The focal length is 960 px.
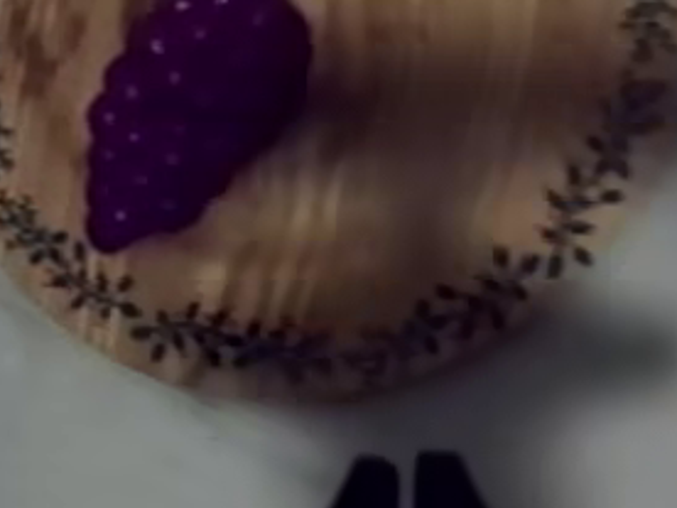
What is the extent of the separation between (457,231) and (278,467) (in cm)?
10.9

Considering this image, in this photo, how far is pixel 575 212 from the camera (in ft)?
1.035

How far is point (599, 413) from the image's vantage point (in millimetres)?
323

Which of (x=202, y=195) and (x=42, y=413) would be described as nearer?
(x=202, y=195)

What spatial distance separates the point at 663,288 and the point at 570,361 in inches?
1.65

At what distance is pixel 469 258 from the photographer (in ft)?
1.067

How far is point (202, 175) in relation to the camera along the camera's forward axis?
319mm

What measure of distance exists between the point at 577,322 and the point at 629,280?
2.3 cm

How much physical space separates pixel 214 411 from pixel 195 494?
34 mm

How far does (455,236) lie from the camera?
12.89 inches

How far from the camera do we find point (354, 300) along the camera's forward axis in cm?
33.4

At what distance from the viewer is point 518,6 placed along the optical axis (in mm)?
326

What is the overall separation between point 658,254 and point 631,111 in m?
0.051

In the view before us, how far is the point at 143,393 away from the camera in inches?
14.15

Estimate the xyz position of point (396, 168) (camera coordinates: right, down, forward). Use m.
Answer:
(0.020, -0.030, 0.336)

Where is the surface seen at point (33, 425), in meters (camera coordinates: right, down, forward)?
(-0.125, 0.069, 0.370)

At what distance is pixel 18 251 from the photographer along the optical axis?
0.362m

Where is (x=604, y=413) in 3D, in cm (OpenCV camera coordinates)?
(9.3, 5.6, 32.3)

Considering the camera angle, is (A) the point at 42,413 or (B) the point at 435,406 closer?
(B) the point at 435,406

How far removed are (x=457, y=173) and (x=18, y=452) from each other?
0.687 feet

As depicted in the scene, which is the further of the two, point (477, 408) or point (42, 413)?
point (42, 413)
